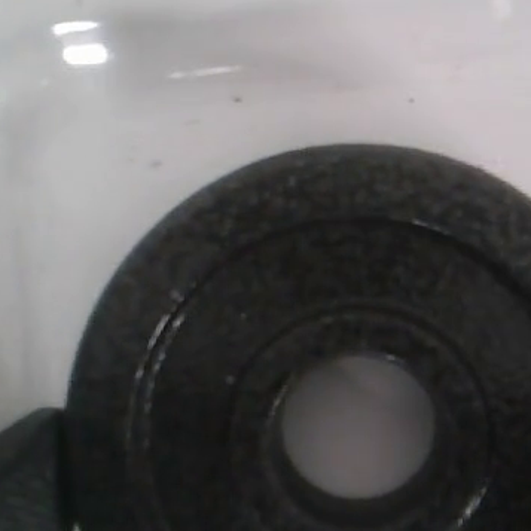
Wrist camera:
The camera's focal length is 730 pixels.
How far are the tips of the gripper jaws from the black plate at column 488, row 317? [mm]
~32 millimetres.
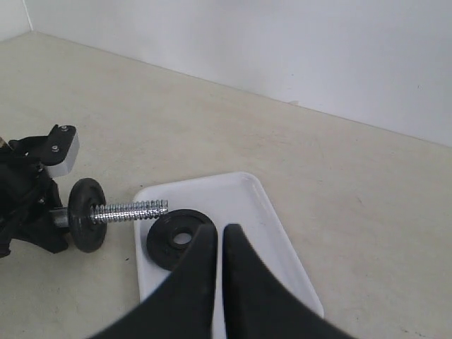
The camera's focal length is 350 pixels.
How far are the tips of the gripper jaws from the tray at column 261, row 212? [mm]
~396 millimetres.
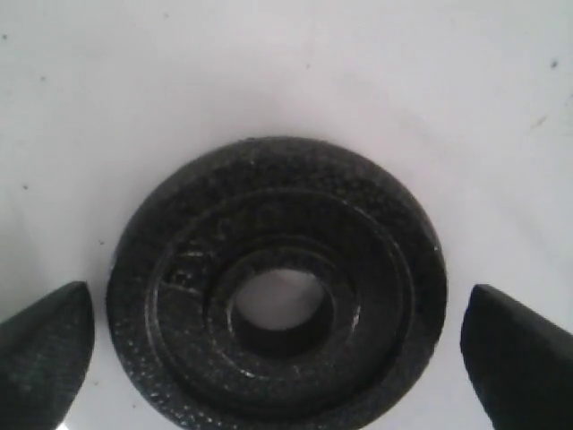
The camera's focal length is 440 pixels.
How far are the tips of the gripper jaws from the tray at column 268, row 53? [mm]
~69 millimetres.
